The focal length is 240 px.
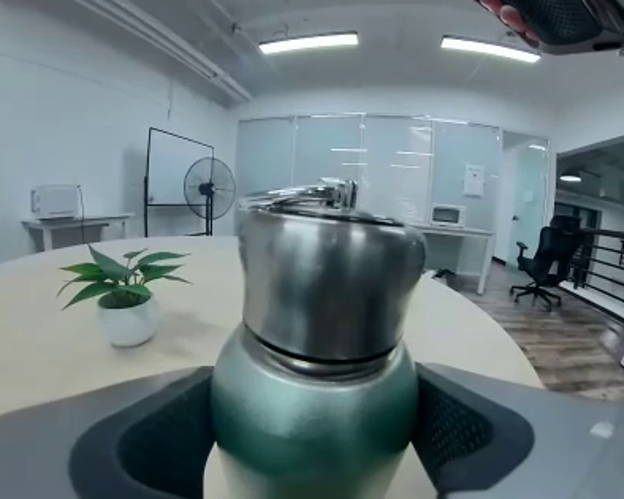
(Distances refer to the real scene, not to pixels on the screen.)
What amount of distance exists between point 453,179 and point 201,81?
4.098m

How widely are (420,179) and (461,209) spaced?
905mm

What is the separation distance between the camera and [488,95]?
2788 mm

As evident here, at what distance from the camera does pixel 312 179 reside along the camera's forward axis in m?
3.661

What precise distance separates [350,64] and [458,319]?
425.1 cm

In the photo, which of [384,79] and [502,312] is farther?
[384,79]

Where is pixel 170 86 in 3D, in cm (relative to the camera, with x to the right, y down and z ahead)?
(-187.2, -215.9, 252.3)

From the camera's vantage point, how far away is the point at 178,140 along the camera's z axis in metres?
2.565

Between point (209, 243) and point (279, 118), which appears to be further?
point (279, 118)

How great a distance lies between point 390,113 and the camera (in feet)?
10.537

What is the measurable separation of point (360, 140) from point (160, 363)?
3773mm

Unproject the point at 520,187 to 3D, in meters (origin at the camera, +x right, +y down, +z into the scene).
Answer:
(3.846, -1.149, 3.511)

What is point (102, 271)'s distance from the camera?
16.4 cm

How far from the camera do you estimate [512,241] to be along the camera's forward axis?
376.2 cm

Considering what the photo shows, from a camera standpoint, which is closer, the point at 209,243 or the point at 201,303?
the point at 201,303

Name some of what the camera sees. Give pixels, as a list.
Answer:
- green bottle (315, 371)

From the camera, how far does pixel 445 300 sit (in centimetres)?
35.8

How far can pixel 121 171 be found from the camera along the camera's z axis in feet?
7.011
